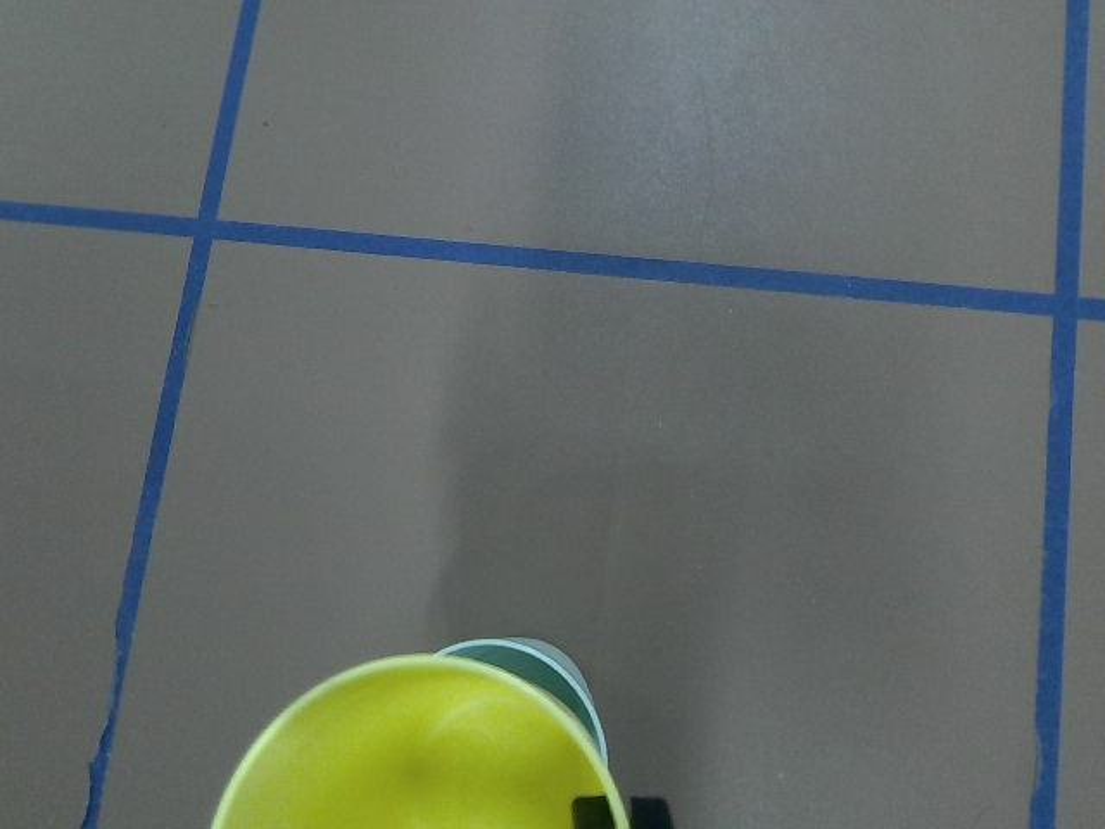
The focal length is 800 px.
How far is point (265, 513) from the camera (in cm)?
36.9
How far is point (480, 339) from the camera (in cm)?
37.1
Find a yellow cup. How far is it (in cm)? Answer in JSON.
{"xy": [420, 741], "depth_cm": 21.2}
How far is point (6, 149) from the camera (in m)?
0.410
